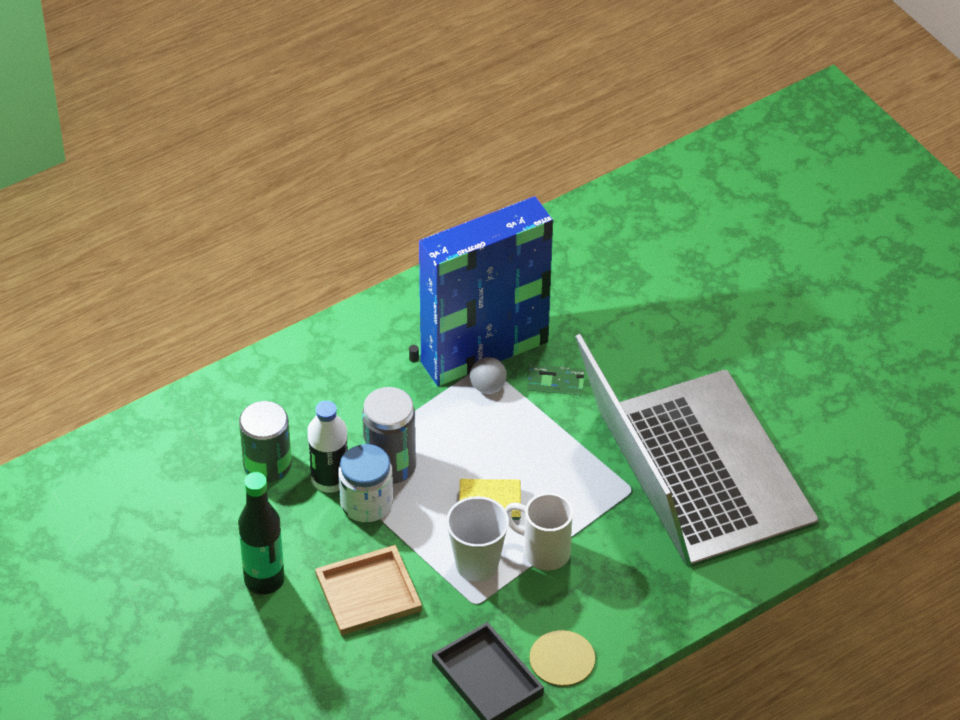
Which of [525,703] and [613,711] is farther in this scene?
[613,711]

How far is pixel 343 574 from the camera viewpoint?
392.9 cm

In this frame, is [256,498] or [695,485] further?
[695,485]

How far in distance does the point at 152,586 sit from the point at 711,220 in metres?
1.138

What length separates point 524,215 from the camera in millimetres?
4022

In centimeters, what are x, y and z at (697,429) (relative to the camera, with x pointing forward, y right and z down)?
(409.9, 33.3, 10.6)

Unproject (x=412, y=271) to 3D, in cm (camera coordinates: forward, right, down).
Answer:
(432.7, -10.9, -14.3)

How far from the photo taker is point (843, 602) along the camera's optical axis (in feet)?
15.848

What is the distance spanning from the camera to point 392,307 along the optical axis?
4276mm

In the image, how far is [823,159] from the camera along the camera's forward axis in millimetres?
4500

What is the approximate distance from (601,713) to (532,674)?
905 mm

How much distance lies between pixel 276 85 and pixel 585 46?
673 millimetres

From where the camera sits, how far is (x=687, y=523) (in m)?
3.982

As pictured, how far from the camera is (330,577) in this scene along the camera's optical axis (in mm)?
3925

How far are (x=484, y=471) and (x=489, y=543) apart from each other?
0.786 feet

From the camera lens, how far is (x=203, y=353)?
204.97 inches

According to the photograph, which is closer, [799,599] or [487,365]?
[487,365]
